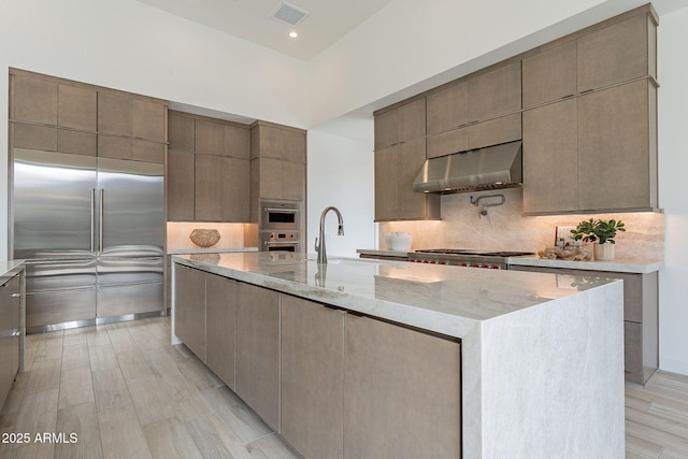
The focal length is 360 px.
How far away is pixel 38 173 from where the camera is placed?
3697mm

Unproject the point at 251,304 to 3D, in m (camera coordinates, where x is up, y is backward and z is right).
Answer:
(-0.39, -1.84, -0.48)

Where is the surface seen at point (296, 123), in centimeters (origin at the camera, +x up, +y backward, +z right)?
(172, -579, -77)

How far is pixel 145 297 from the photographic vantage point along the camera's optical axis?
435 centimetres

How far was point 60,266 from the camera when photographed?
380cm

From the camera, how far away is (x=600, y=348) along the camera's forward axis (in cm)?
124

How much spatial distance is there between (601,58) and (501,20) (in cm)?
91

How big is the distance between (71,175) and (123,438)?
10.5 feet

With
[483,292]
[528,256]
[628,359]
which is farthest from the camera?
[528,256]

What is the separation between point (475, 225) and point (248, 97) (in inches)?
145

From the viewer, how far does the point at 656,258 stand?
2854mm

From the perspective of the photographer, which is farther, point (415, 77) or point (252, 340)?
point (415, 77)

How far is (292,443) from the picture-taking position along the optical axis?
1.50 m

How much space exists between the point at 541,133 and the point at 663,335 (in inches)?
75.3

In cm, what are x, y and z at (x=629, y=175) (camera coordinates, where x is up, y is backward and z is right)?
(41, -275, 220)

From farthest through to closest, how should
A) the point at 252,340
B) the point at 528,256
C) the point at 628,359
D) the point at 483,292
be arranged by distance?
1. the point at 528,256
2. the point at 628,359
3. the point at 252,340
4. the point at 483,292

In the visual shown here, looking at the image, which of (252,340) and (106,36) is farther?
(106,36)

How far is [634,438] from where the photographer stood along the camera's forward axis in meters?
1.84

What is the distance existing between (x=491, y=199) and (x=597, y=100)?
1379mm

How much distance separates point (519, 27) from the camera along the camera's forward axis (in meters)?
3.13

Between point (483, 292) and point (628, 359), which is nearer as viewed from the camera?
point (483, 292)

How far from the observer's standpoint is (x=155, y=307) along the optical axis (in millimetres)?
4406

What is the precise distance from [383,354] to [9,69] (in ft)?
15.6
